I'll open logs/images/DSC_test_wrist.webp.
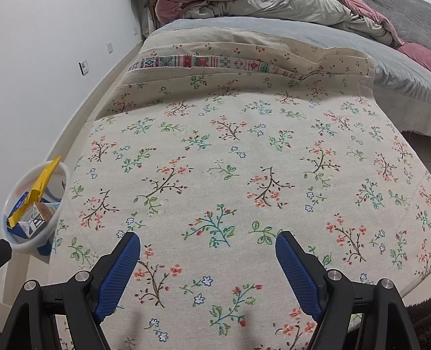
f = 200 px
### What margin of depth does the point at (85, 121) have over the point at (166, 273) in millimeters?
Approximately 806 millimetres

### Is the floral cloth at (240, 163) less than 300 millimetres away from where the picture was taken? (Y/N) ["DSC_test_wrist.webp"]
Y

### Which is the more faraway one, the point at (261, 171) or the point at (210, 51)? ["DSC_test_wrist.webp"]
The point at (210, 51)

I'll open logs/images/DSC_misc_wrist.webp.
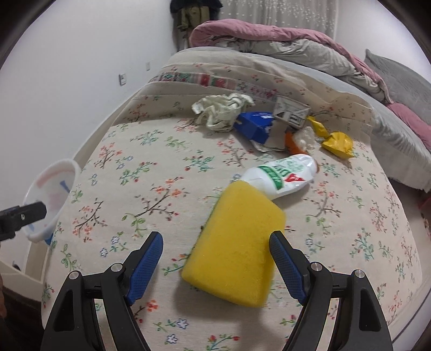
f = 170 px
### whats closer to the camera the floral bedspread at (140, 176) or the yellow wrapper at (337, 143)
The floral bedspread

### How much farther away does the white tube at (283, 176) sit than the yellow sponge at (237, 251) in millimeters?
Approximately 61 millimetres

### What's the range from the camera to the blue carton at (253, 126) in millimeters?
Approximately 219 millimetres

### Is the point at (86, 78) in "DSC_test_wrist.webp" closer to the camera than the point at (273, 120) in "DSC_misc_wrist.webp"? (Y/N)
N

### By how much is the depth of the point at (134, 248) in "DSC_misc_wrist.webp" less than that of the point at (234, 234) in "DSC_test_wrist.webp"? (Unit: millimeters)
50 millimetres

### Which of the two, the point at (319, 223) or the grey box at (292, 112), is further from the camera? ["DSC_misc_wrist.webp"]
The grey box at (292, 112)

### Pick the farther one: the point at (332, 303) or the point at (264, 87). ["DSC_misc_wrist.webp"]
The point at (264, 87)

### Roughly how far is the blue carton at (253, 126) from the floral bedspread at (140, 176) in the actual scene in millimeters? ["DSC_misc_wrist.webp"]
Approximately 167 millimetres

